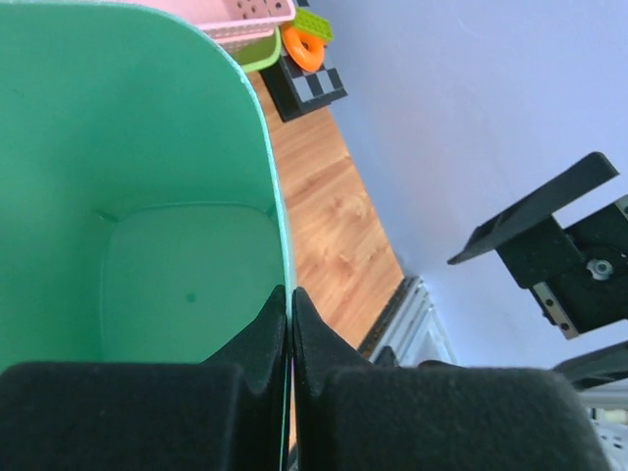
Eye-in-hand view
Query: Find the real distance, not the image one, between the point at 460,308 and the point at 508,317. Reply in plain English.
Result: Straight-line distance, the point at 460,308 to the point at 508,317: 8.8 centimeters.
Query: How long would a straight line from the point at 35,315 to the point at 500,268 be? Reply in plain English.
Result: Going straight from the point at 35,315 to the point at 500,268 covers 74.7 centimeters.
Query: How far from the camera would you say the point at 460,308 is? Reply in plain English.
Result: The depth of the point at 460,308 is 86.8 centimeters.
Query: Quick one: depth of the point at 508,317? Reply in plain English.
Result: Measured from the camera, the point at 508,317 is 82.4 centimeters away.
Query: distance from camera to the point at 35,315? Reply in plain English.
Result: The camera is separated from the point at 35,315 by 22.5 centimeters.
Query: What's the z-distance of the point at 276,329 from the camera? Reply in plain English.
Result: From the viewpoint of this photo, the point at 276,329 is 10.1 centimeters away.
